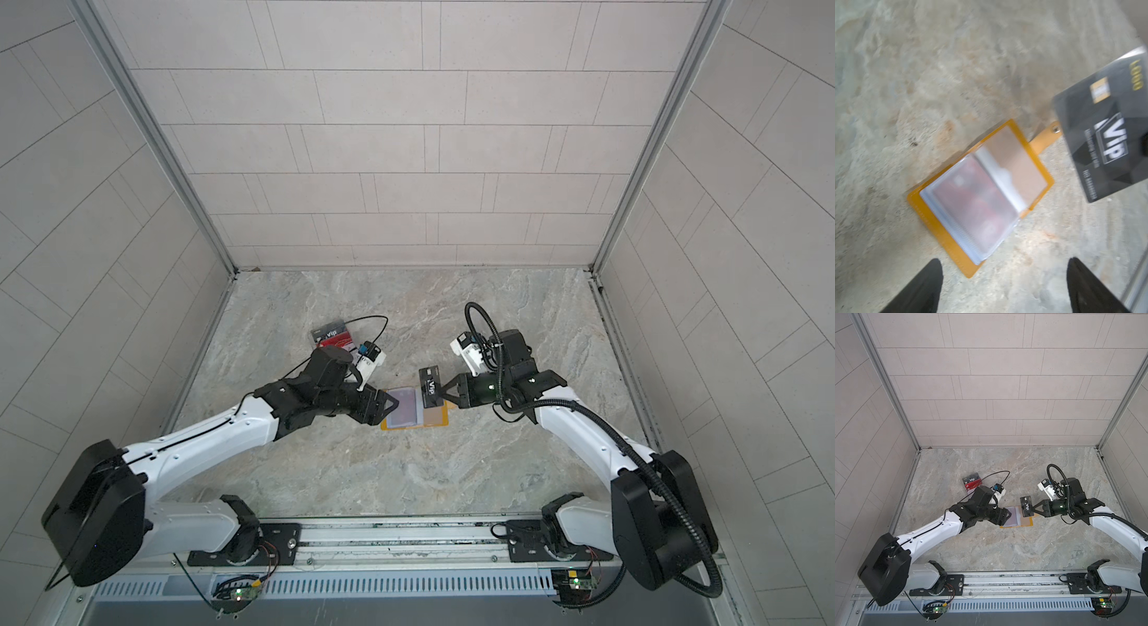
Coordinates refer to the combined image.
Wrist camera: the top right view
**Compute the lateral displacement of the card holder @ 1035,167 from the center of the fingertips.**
4.8 centimeters right, roughly.

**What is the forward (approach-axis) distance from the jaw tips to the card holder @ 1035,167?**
Approx. 15.5 centimeters.

